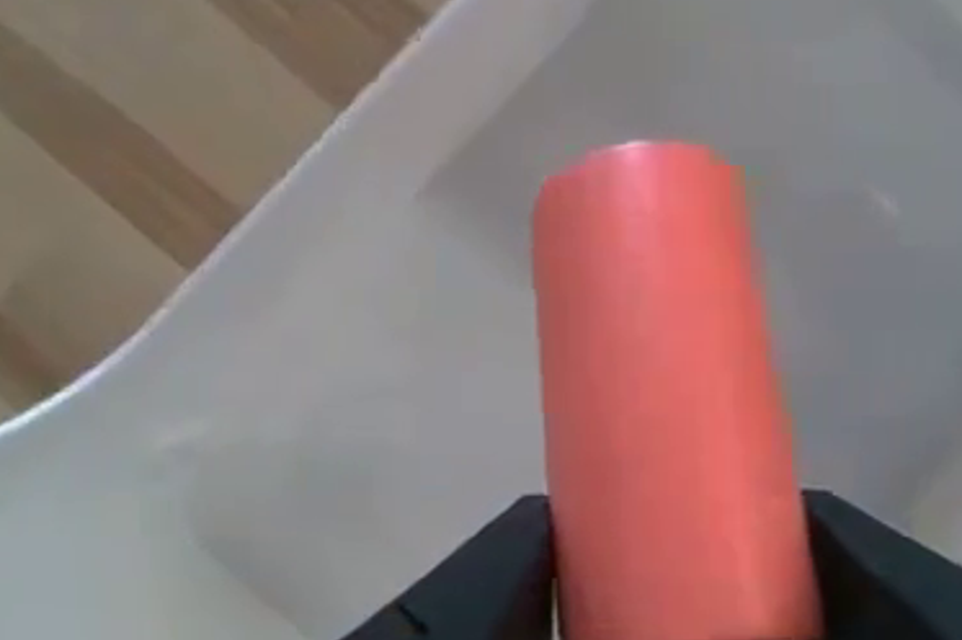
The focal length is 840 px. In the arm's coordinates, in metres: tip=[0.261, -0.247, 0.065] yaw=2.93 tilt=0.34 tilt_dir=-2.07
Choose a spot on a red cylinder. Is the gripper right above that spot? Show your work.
Red cylinder: pixel (684, 571)
Spot straight below the gripper: (680, 526)
Error right in the image ~ -0.004 m
Error up in the image ~ 0.000 m
Image right, in the arm's axes = (cos(yaw), sin(yaw)) = (cos(2.93), sin(2.93)) = (-0.978, 0.210)
Image up, in the arm's axes = (-sin(yaw), cos(yaw)) = (-0.210, -0.978)
Move = error right * image right + error up * image up = -0.004 * (-0.978, 0.210) + 0.000 * (-0.210, -0.978) = (0.004, -0.001) m
Target = tip + move = (0.261, -0.247) + (0.004, -0.001) = (0.265, -0.248) m
Distance to move = sqrt(0.004**2 + (-0.001)**2) = 0.004 m
Lined up (within 0.02 m)? 0.004 < 0.02, so yes
